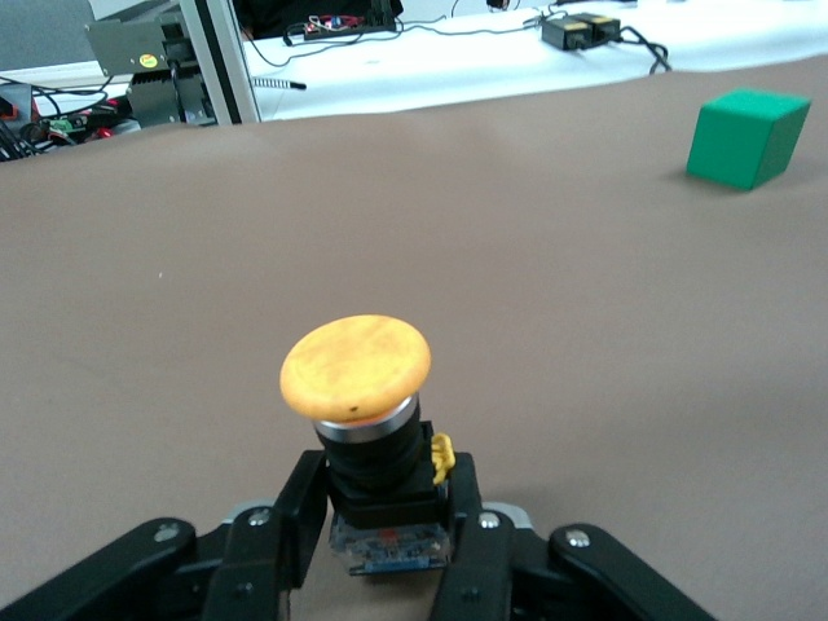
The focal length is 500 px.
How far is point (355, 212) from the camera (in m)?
0.37
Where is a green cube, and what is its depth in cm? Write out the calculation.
Pixel: (748, 130)
Edges: (696, 124), (793, 148)
Size in the image = sqrt((793 - 696)**2 + (148 - 124)**2) = 100 px
Actual size ~ 6.6 cm
Distance from the camera = focal length * actual size / size in the image = 500 * 6.6 / 100 = 33.0 cm
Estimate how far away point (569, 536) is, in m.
0.11
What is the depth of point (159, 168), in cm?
48.7
